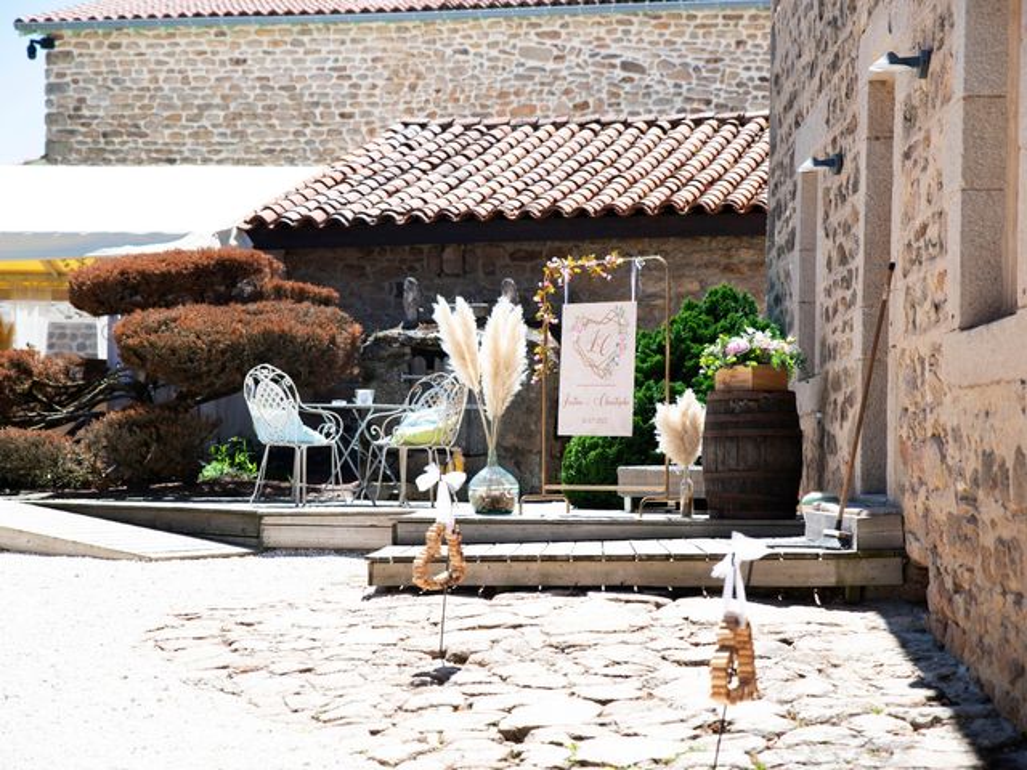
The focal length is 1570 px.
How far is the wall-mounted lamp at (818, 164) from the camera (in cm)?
868.8
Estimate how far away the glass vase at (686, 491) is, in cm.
874.2
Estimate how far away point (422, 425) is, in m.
10.60
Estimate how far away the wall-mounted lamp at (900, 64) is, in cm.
641.4
